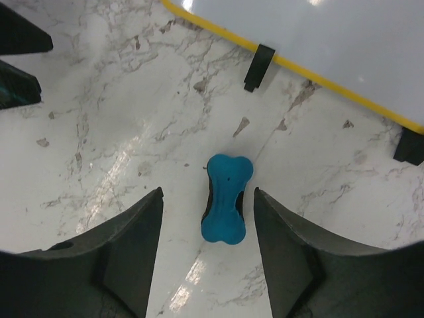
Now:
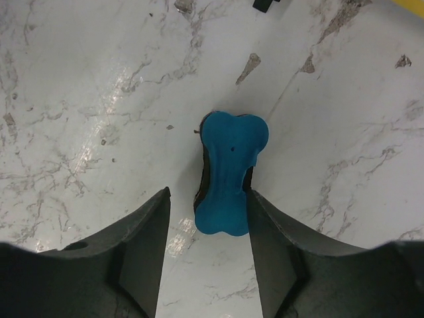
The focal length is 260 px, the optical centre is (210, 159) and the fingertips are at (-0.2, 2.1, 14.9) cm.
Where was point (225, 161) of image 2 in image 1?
[223, 187]
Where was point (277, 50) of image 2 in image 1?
[261, 115]
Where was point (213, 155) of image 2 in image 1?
[215, 183]
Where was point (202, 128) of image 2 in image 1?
[208, 165]
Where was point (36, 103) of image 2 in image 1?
[97, 146]
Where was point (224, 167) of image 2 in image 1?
[223, 192]
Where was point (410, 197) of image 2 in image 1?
[367, 223]
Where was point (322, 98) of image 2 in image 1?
[293, 147]
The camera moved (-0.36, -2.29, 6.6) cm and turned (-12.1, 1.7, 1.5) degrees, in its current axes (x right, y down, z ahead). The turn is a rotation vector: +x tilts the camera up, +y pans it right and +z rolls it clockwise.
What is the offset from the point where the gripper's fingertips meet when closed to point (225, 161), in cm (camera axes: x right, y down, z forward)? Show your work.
Same point in image 1: (223, 187)
Lens distortion: small
Corrected for the turn = (223, 187) rotated by (12.1, -1.7, -1.5) degrees = (215, 132)
Disparity in y = 132 − 161 = -29 px
Pixels from centre = 132 − 159 = -27 px
Depth = (focal length × move down − pixels from centre × move ahead) / disparity = (260 × (-2.29) − (-27) × 6.6) / (-29) = (-595.4 − (-178.2)) / (-29) = -417.2 / (-29) = 14.4 cm
Right of the camera = (x − centre x) × depth / focal length = (225 − 210) × 14.4 / 260 = 0.8 cm
Down from the camera = (y − centre y) × depth / focal length = (161 − 159) × 14.4 / 260 = 0.1 cm
Offset = (right, down, depth) − fingertips = (0.8, 0.1, 14.4) − (-0.2, 2.1, 14.9) = (1.0, -2.0, -0.5) cm
Would the fingertips close on that exact spot? maybe
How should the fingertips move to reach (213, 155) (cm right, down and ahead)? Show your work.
Same point in image 1: (215, 183)
Lens distortion: small
Corrected for the turn = (215, 183) rotated by (12.1, -1.7, -1.5) degrees = (207, 128)
Disparity in y = 128 − 155 = -27 px
Pixels from centre = 128 − 159 = -31 px
Depth = (focal length × move down − pixels from centre × move ahead) / disparity = (260 × (-2.29) − (-31) × 6.6) / (-27) = (-595.4 − (-204.6)) / (-27) = -390.8 / (-27) = 14.5 cm
Right of the camera = (x − centre x) × depth / focal length = (213 − 210) × 14.5 / 260 = 0.2 cm
Down from the camera = (y − centre y) × depth / focal length = (155 − 159) × 14.5 / 260 = -0.2 cm
Offset = (right, down, depth) − fingertips = (0.2, -0.2, 14.5) − (-0.2, 2.1, 14.9) = (0.4, -2.3, -0.4) cm
Would the fingertips close on that exact spot? no
